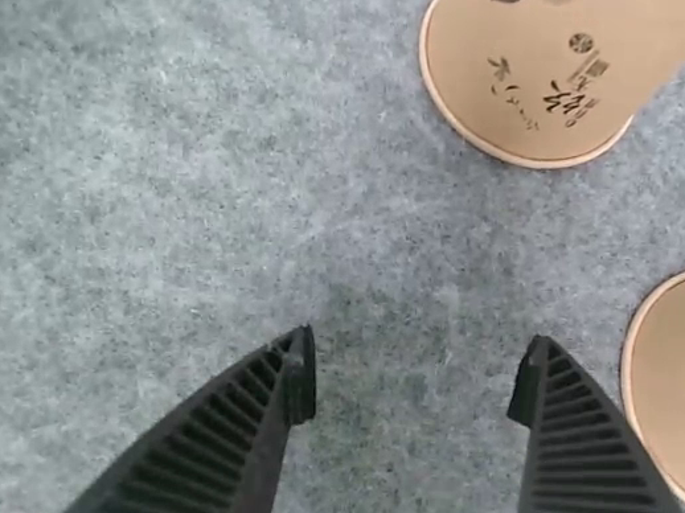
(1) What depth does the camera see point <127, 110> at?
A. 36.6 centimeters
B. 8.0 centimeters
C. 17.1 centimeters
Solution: C.
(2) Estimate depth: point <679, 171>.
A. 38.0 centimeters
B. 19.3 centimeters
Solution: B.
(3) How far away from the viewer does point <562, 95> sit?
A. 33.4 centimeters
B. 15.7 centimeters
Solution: B.
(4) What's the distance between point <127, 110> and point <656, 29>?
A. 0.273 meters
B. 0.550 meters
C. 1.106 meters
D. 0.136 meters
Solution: D.
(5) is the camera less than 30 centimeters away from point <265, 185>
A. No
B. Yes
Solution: B.
